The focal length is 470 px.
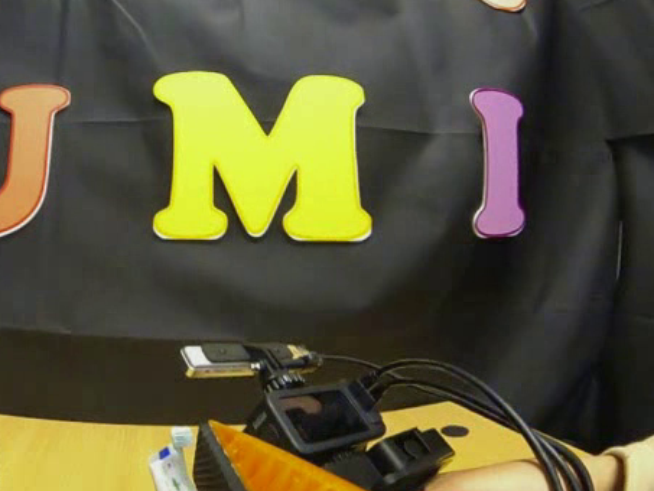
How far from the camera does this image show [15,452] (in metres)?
0.430

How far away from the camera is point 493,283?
2.679 feet

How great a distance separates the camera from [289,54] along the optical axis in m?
0.709

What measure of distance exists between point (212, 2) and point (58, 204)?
18.52 inches

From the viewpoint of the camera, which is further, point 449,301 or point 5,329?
point 449,301

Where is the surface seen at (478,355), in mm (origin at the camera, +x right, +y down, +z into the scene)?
(299, 213, 805)

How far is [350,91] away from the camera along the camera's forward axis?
0.736 m

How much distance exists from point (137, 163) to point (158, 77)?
163 mm

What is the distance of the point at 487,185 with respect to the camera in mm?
806

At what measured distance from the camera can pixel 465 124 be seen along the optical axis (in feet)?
2.627

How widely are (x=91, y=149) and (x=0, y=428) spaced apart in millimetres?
491

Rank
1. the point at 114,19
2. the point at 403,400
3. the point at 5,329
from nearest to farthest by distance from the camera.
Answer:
the point at 5,329
the point at 114,19
the point at 403,400

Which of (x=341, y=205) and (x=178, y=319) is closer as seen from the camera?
(x=178, y=319)

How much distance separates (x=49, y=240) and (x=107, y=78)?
0.986 feet

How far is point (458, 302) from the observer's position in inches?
31.10

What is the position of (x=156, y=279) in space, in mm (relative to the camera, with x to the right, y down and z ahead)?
(-237, 55, 613)

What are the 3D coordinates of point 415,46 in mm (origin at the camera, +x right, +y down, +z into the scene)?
(207, -401, 802)

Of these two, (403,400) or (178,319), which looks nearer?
(178,319)

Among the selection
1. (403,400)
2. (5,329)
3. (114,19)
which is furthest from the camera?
(403,400)

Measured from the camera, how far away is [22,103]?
1.800ft

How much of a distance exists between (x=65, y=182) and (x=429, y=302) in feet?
2.019

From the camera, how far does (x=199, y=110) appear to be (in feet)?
2.126

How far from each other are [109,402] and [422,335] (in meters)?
0.515
